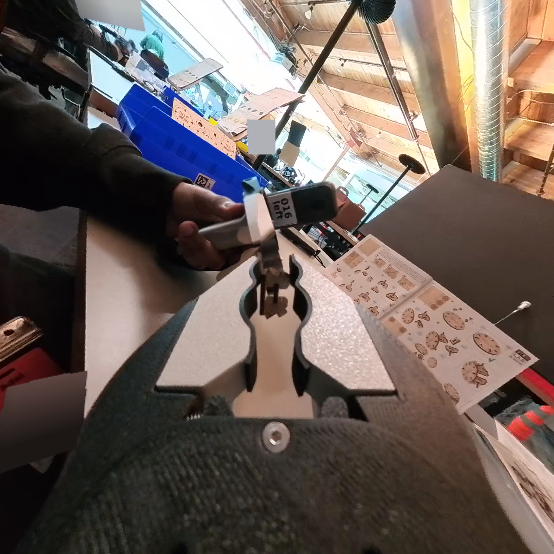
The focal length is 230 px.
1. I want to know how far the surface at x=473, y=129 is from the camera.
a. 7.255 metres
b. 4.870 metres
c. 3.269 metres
c
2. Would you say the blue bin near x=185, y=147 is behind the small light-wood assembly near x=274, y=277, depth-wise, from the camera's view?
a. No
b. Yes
b
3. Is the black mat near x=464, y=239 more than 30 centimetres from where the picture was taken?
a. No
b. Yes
b
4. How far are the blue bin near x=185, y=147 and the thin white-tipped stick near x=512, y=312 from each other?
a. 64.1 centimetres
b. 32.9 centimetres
a
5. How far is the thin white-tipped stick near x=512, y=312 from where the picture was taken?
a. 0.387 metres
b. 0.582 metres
a
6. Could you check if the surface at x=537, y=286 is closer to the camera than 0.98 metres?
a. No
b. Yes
b
